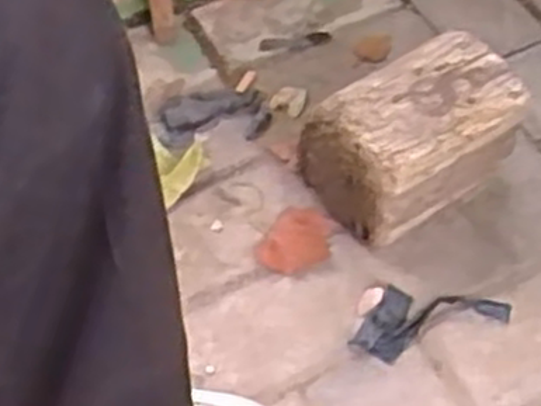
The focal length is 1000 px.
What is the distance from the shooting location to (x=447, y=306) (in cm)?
78.7

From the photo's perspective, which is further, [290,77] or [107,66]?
[290,77]

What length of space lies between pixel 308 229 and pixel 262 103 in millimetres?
149

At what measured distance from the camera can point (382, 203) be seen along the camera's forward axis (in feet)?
2.412

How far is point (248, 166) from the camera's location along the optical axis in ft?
2.850

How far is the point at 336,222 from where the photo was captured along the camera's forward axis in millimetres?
829

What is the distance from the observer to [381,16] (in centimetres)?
99.3

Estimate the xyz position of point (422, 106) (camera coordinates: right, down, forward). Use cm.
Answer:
(11.4, -7.3, 74.2)

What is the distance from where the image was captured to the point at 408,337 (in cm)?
77.2

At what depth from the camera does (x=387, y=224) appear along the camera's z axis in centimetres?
75.9

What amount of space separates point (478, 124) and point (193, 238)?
0.828 ft

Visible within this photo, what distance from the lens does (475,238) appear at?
2.728ft

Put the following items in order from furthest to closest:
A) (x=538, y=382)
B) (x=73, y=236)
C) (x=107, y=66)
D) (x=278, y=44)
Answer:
1. (x=278, y=44)
2. (x=538, y=382)
3. (x=73, y=236)
4. (x=107, y=66)

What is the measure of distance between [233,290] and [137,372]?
0.917 ft

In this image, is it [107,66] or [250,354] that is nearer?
[107,66]

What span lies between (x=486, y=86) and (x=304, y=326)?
9.20 inches

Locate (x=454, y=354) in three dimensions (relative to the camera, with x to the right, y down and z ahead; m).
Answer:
(0.142, 0.117, 0.762)

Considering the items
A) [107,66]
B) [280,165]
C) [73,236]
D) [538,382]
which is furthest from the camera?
[280,165]

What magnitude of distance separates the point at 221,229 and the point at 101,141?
430 millimetres

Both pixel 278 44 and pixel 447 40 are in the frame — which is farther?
pixel 278 44

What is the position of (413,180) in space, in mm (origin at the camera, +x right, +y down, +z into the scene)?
(105, -16, 724)

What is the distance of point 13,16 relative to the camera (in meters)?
0.299

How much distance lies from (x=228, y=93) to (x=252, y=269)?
0.194 metres
